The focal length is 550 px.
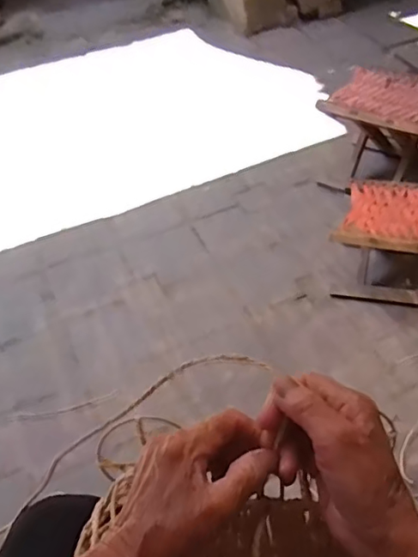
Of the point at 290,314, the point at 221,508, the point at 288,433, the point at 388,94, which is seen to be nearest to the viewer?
the point at 221,508

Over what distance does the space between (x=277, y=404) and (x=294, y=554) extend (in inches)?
5.00

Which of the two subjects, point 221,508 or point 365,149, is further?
point 365,149

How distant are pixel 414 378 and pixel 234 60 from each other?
1.715m

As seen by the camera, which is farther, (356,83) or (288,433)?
(356,83)

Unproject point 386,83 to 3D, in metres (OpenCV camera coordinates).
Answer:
(0.501, -0.523, 1.636)

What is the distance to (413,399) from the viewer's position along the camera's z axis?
1.106 meters

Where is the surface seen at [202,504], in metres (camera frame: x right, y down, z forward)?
(-0.005, 0.130, 0.303)

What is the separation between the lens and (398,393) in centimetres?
111.9

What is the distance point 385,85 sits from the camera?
1624 mm

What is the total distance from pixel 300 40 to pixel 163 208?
4.109ft

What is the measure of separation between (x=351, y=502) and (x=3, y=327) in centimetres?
127.7

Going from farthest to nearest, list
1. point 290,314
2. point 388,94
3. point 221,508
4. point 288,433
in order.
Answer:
1. point 388,94
2. point 290,314
3. point 288,433
4. point 221,508

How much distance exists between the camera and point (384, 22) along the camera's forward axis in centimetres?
267.0

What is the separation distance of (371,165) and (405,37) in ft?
3.570

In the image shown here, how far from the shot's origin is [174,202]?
5.612ft

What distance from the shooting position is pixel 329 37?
100.83 inches

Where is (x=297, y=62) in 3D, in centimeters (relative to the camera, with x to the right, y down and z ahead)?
(36.6, -82.1, 239.4)

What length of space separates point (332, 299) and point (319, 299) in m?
0.032

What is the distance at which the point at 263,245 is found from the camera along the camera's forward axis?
155.2 centimetres

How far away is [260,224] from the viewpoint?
5.291ft

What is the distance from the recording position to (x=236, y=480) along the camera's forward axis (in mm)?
313

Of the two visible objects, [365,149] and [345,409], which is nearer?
[345,409]
